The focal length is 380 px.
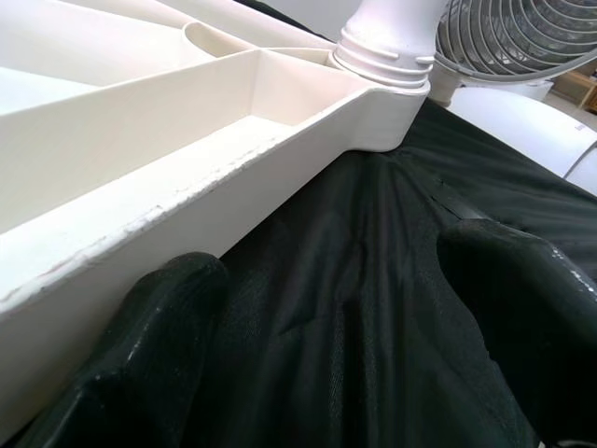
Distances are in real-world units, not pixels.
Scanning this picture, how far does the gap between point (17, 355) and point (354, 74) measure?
21.2cm

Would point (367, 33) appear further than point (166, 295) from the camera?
Yes

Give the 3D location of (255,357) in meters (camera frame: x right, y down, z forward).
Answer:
(-0.013, 0.042, 0.114)

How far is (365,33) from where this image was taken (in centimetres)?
22.5

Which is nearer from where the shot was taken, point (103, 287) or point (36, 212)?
point (103, 287)

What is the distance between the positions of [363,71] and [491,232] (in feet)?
0.564

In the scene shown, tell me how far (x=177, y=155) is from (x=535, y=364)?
163mm

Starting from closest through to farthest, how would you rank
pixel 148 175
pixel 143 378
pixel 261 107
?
pixel 143 378 → pixel 148 175 → pixel 261 107

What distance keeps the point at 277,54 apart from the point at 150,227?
177 mm

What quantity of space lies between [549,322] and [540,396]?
0.53 inches

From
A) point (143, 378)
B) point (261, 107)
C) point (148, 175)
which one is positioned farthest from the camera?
point (261, 107)

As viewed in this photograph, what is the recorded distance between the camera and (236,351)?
0.114 m

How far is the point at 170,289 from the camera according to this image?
71 millimetres

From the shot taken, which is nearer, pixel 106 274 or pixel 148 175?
pixel 106 274

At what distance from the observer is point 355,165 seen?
22.8cm

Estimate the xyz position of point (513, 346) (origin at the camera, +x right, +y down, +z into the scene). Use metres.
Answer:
(0.041, 0.024, 0.072)

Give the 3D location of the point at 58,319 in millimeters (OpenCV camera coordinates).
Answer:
(-42, 18, 66)

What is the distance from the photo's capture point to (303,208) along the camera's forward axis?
180 millimetres

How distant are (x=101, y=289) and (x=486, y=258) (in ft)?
0.259

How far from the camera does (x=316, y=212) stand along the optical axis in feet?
0.590

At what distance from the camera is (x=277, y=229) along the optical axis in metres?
0.163

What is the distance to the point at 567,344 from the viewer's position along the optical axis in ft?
0.199

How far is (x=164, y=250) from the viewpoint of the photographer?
0.084 metres
